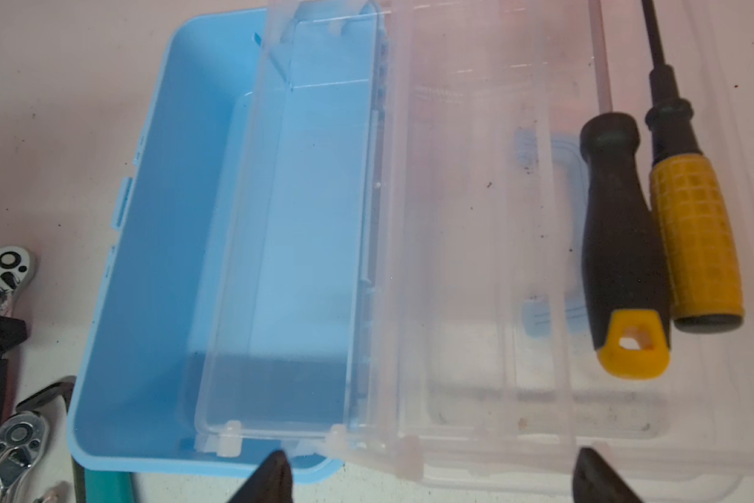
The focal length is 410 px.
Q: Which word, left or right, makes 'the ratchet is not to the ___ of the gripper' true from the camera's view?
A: Right
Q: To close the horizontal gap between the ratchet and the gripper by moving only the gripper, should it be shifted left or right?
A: Left
